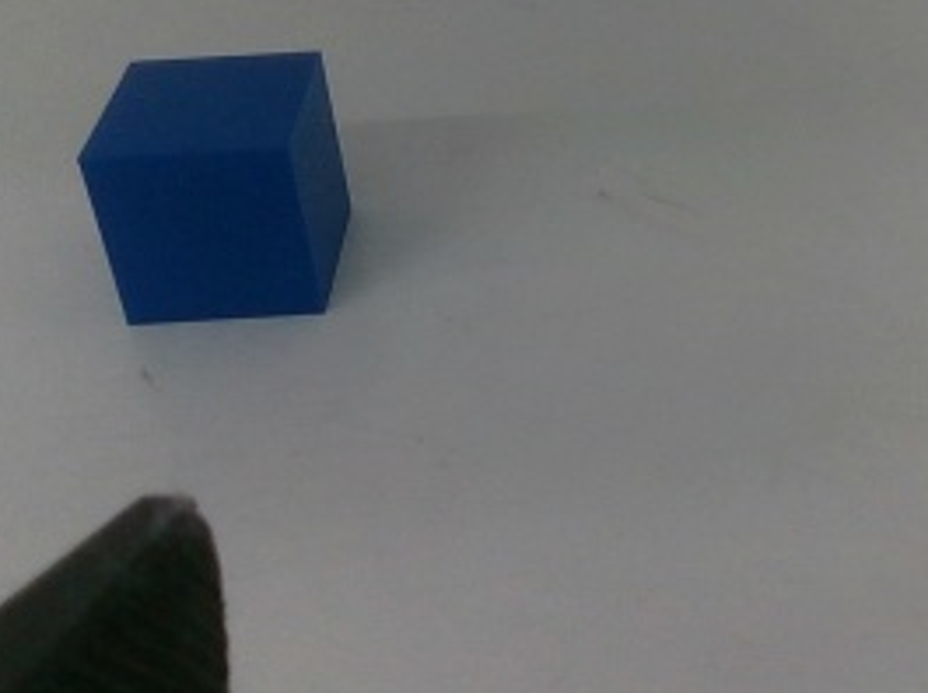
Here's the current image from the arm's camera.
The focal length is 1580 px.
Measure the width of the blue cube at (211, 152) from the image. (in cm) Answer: Around 6.8 cm, I'd say.
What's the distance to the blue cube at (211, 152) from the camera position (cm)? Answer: 38.2 cm from the camera.
